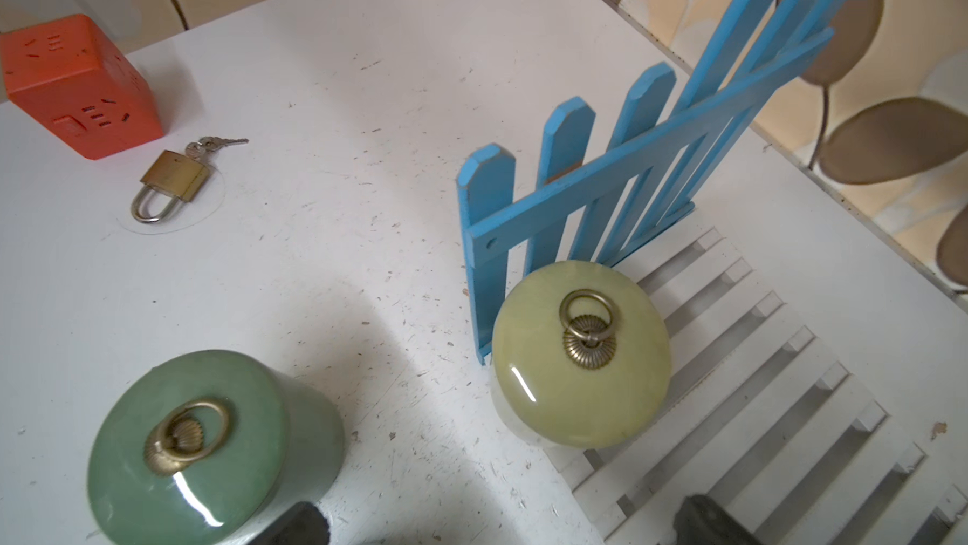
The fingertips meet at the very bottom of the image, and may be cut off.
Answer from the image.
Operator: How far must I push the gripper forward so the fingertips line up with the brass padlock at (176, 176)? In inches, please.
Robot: 9.3
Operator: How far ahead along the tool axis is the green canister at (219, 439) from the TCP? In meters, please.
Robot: 0.048
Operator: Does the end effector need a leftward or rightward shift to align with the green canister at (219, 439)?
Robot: left
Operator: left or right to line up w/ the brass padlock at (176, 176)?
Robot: left
